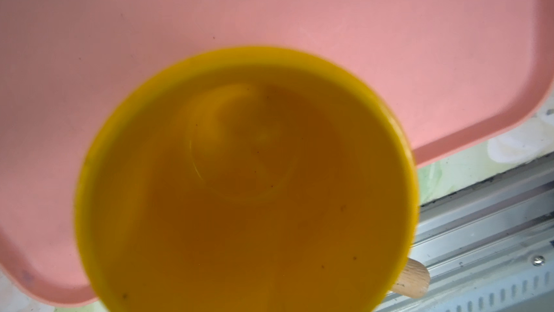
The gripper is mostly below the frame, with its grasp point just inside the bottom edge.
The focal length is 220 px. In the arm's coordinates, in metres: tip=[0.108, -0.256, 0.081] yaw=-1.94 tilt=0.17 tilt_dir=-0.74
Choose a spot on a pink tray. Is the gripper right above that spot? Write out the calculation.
Pink tray: at (455, 49)
Where the gripper would land: (254, 212)
Error right in the image: about 0.127 m
Error up in the image: about 0.101 m
Image right, in the arm's axes = (cos(yaw), sin(yaw)) = (cos(-1.94), sin(-1.94)) = (-0.361, -0.933)
Image up, in the arm's axes = (-sin(yaw), cos(yaw)) = (0.933, -0.361)
Move = error right * image right + error up * image up = 0.127 * (-0.361, -0.933) + 0.101 * (0.933, -0.361) = (0.048, -0.155) m
New position = tip + move = (0.108, -0.256) + (0.048, -0.155) = (0.156, -0.411) m
Distance to move = sqrt(0.048^2 + (-0.155)^2) = 0.162 m
Lined up (within 0.02 m)? 0.162 >= 0.02, so no
